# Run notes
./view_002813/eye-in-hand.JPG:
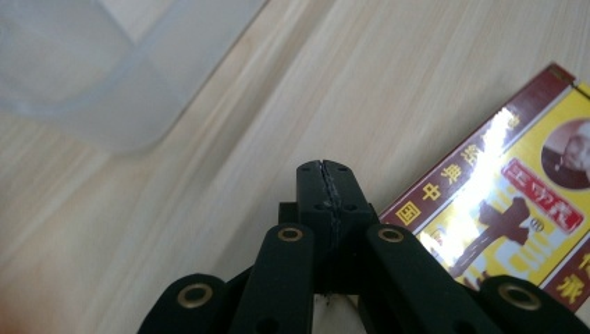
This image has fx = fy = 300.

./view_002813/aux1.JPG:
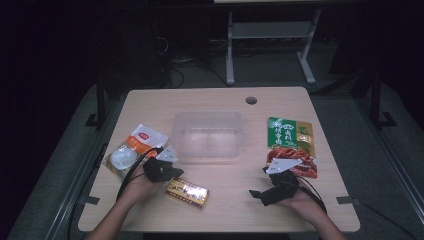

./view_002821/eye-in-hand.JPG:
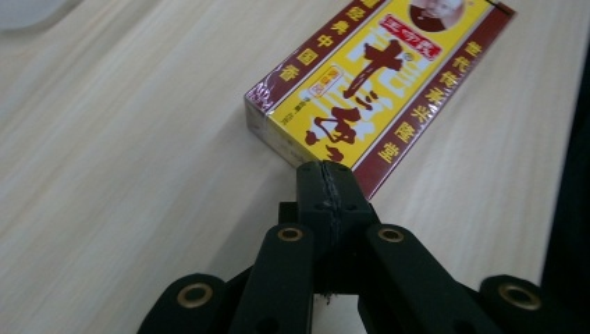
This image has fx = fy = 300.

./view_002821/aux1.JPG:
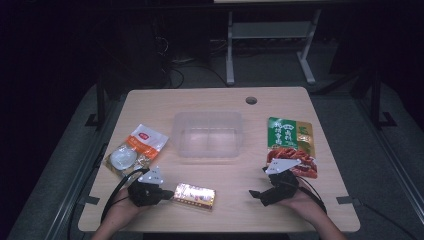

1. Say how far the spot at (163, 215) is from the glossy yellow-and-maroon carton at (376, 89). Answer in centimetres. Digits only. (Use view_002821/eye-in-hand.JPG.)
9.6
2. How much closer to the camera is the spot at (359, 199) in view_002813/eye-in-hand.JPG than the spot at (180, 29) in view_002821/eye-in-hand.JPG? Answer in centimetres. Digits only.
6.6
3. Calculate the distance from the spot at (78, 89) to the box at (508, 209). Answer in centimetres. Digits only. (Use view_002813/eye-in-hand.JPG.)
19.5
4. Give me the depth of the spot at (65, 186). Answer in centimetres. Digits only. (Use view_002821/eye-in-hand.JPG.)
11.6
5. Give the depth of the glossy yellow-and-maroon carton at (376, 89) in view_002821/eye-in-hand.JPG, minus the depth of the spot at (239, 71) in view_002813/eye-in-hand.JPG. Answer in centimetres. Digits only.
-2.7
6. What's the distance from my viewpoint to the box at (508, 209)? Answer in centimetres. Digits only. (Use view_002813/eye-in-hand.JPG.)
11.8
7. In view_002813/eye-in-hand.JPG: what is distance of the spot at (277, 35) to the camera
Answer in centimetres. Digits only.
15.1
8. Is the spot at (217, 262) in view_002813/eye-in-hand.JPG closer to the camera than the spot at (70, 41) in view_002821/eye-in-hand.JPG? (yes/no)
Yes.
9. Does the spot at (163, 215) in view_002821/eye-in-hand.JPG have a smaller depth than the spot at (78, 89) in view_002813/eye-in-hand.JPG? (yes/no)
Yes.
